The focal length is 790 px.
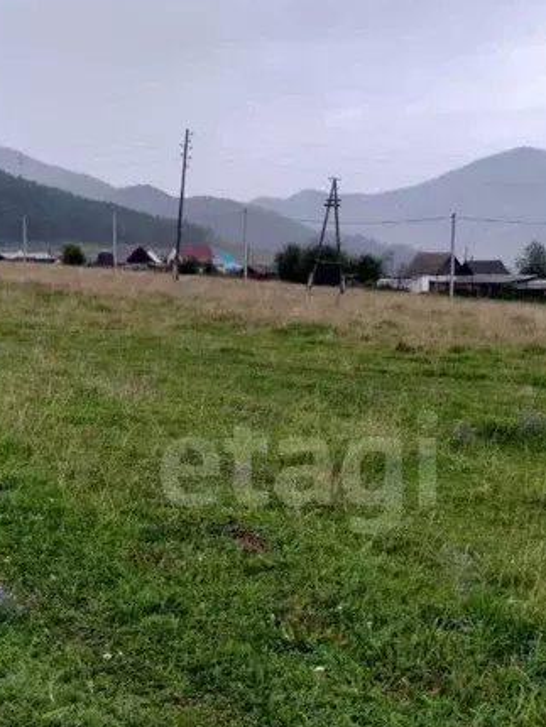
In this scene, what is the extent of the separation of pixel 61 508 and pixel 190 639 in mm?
1672

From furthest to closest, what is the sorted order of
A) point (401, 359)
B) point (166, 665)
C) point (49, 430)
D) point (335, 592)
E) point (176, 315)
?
point (176, 315) > point (401, 359) > point (49, 430) > point (335, 592) > point (166, 665)

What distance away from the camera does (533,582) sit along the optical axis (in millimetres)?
3855

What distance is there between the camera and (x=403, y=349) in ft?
44.7

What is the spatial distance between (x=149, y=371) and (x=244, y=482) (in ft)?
17.0

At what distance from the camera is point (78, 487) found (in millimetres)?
5047

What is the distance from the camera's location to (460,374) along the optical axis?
11551 millimetres

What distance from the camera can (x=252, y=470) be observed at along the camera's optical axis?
228 inches

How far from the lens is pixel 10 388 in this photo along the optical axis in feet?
26.5

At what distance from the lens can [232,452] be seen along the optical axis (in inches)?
245

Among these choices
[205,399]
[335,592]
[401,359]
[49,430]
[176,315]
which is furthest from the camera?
[176,315]

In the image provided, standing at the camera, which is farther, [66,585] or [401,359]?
[401,359]

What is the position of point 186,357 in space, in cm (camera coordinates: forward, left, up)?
(1187, 128, 6)

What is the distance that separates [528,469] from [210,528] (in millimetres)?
3063

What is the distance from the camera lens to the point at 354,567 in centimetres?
400

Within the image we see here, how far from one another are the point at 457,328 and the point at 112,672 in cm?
1454

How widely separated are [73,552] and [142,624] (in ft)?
2.91

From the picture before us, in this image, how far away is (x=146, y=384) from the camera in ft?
29.8

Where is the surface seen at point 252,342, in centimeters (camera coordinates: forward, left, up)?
(1417, 35, 35)

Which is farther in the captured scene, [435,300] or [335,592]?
[435,300]

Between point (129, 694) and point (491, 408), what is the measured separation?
22.2ft

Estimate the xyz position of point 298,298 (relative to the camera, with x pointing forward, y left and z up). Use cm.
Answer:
(2651, -85, 209)
